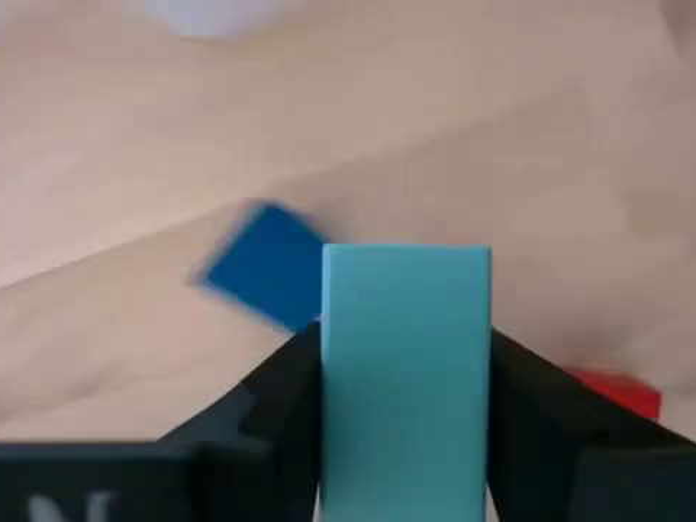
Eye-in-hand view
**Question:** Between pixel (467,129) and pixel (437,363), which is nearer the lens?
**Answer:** pixel (437,363)

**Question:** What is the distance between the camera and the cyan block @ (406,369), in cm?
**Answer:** 8.1 cm

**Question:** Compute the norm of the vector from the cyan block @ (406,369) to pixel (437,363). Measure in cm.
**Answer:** 0.5 cm

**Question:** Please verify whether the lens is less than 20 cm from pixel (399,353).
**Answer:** yes

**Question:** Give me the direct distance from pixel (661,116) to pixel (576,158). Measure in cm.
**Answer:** 2.6 cm

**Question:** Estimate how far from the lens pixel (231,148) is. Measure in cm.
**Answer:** 16.5 cm

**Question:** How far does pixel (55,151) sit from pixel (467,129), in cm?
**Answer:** 15.7 cm

